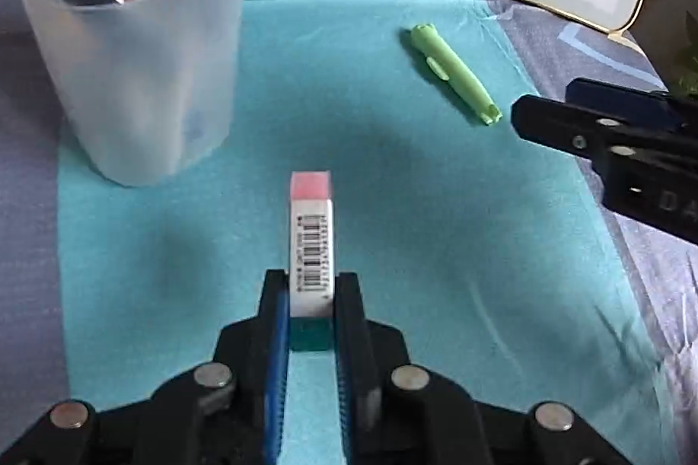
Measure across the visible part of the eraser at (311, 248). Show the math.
Real size: about 4.0 cm
Edge pixels: (311, 171), (311, 317)
Size in the image = 317 - 171 = 146 px
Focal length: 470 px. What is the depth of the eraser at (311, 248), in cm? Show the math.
Depth = focal length * real size / size in the image = 470 * 4.0 / 146 = 12.9 cm
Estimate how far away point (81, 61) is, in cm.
11.6
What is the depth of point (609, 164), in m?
0.121
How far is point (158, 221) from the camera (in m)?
0.173
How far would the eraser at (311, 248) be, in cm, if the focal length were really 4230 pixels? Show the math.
Depth = focal length * real size / size in the image = 4230 * 4.0 / 146 = 115.9 cm
